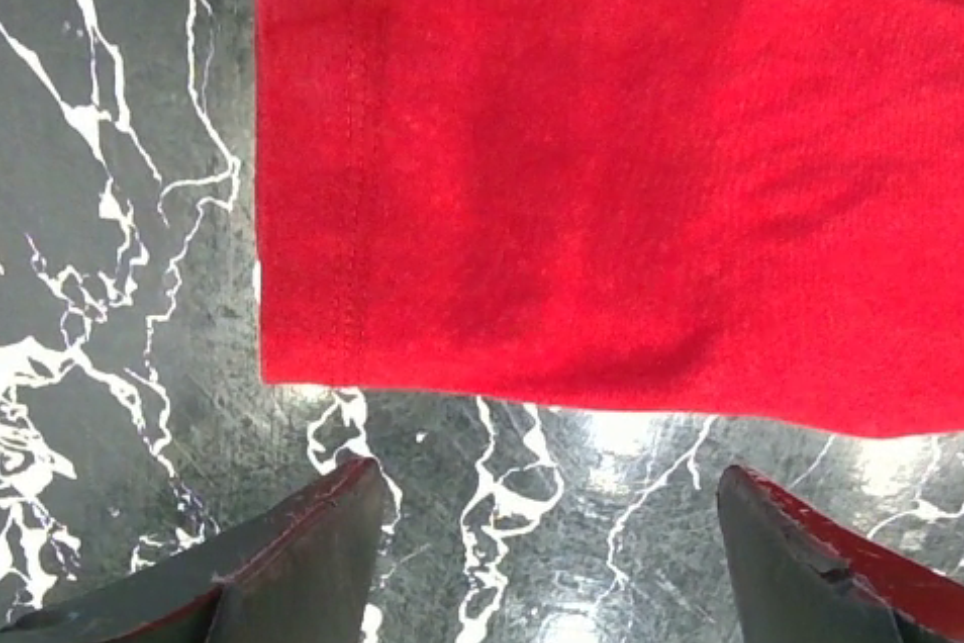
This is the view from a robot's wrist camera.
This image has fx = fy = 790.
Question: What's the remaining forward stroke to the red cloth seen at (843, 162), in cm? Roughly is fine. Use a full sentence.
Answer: In the pointing direction, the distance still to close between the jaws and the red cloth seen at (843, 162) is 8 centimeters.

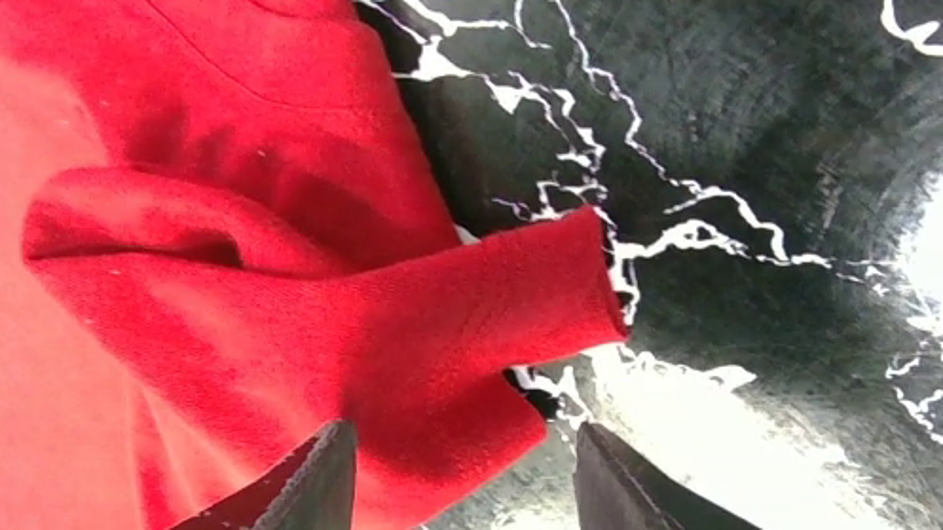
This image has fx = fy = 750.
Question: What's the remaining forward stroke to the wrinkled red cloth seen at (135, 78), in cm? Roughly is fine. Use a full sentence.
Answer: In the pointing direction, the distance still to close between the jaws and the wrinkled red cloth seen at (135, 78) is 10 centimeters.

